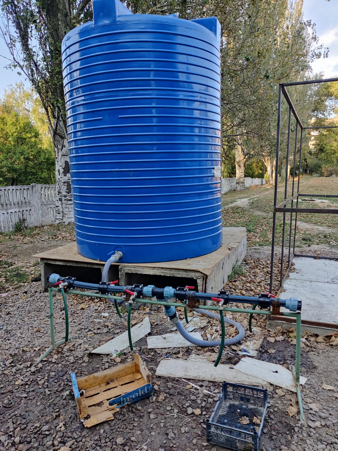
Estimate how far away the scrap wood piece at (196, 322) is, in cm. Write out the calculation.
Edge pixels: (183, 326), (207, 320)
Actual span: about 26.1 cm
Apparent span = sqrt((207 - 183)^2 + (326 - 320)^2) = 25 px
Focal length: about 330 px
Depth = focal length * actual span / apparent span = 330 * 26.1 / 25 = 344.5 cm
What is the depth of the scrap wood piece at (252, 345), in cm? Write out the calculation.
Edge pixels: (238, 353), (262, 338)
Actual span: about 25.5 cm
Apparent span = sqrt((262 - 238)^2 + (353 - 338)^2) = 28 px
Depth = focal length * actual span / apparent span = 330 * 25.5 / 28 = 300.5 cm
